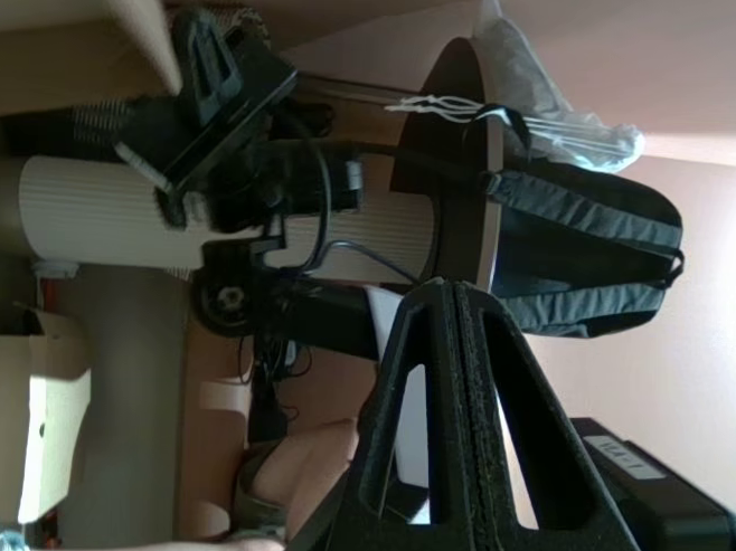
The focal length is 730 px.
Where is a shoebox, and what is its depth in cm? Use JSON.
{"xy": [21, 369], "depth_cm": 102.4}
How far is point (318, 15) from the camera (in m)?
1.051
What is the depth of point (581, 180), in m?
0.898
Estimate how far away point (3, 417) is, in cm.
102.7
